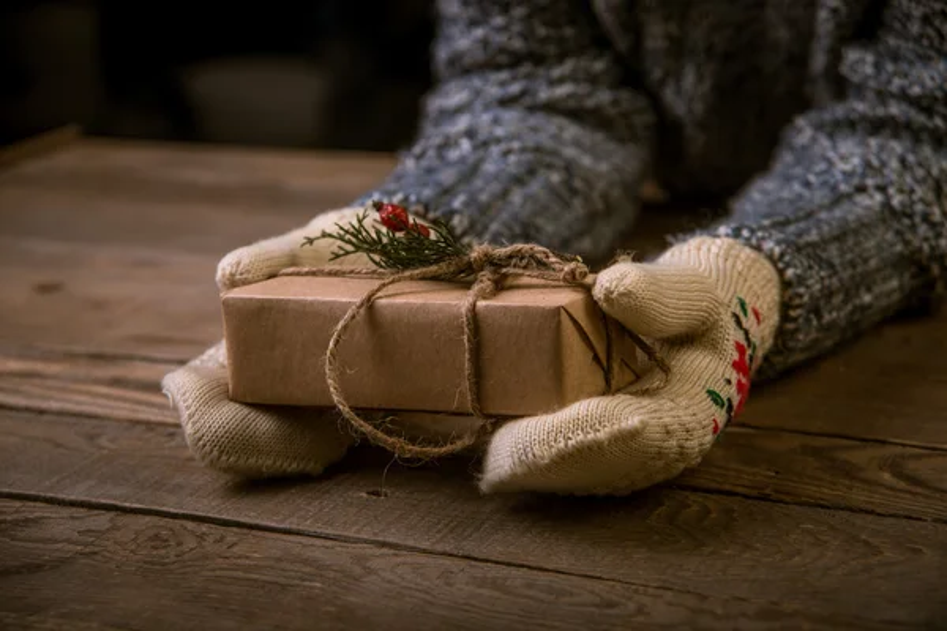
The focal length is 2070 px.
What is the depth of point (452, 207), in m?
1.253
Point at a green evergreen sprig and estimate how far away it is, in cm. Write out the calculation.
Location: (393, 238)
Endpoints: (306, 237), (467, 248)
Size in the image = √((467 − 306)² + (248 − 237)²) = 161 px
Real size ≈ 8.3 cm
Distance = focal length × real size / size in the image = 2070 × 8.3 / 161 = 106.7 cm
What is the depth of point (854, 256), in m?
1.232
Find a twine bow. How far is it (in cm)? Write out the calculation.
Location: (482, 286)
Endpoints: (330, 387), (583, 264)
Size in the image = √((583 − 330)² + (387 − 264)²) = 281 px
Real size ≈ 14.2 cm
Distance = focal length × real size / size in the image = 2070 × 14.2 / 281 = 104.6 cm
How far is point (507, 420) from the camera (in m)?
1.039
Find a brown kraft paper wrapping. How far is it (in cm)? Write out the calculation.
Location: (423, 346)
Endpoints: (224, 336), (641, 355)
Size in the image = √((641 − 224)² + (355 − 336)²) = 417 px
Real size ≈ 20.8 cm
Distance = focal length × real size / size in the image = 2070 × 20.8 / 417 = 103.3 cm
